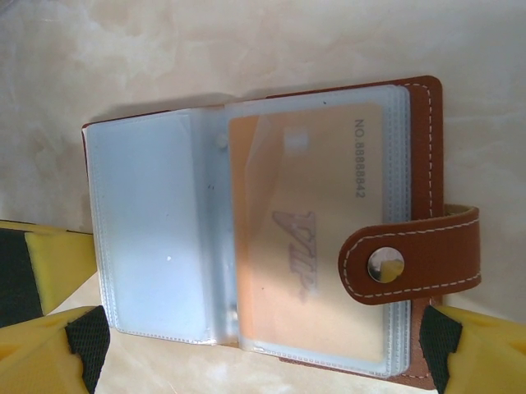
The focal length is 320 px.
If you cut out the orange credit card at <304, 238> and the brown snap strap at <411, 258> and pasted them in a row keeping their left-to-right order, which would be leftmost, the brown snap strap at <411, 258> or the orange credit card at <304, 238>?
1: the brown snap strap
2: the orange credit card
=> 2
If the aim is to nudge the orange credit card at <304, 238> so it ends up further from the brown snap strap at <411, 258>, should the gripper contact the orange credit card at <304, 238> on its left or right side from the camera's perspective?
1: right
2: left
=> 1
